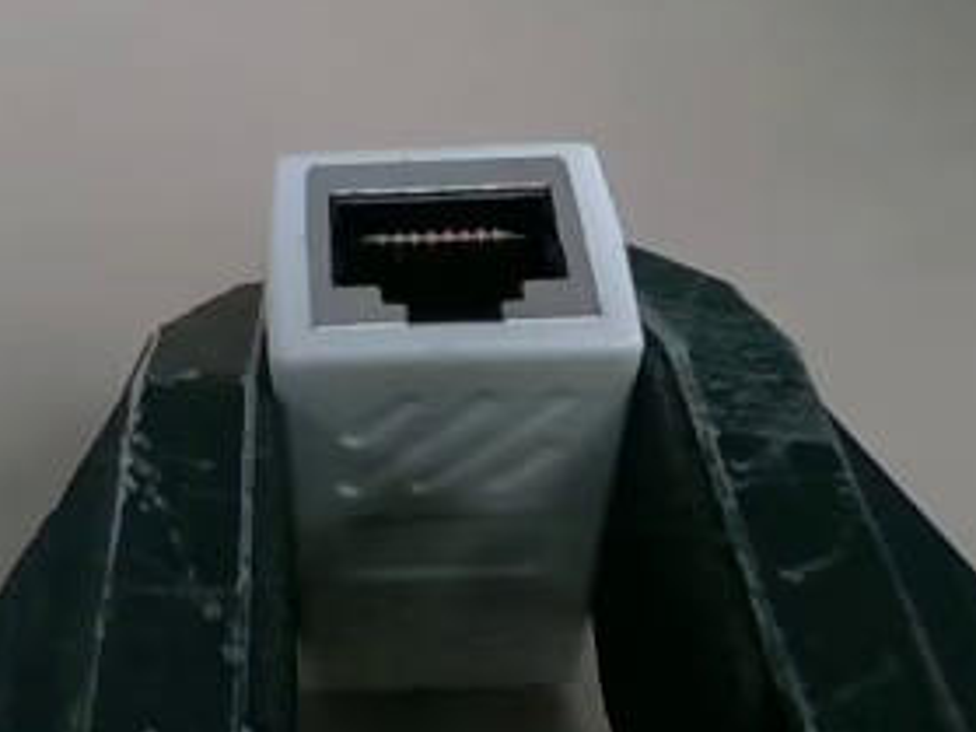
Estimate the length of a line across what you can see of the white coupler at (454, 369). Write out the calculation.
Actual size ≈ 3.4 cm
Endpoints: (444, 152), (470, 684)
Size in pixels = √((470 − 444)² + (684 − 152)²) = 533 px
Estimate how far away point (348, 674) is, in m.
0.088
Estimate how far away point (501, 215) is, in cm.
8.2
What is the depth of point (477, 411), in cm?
7.6
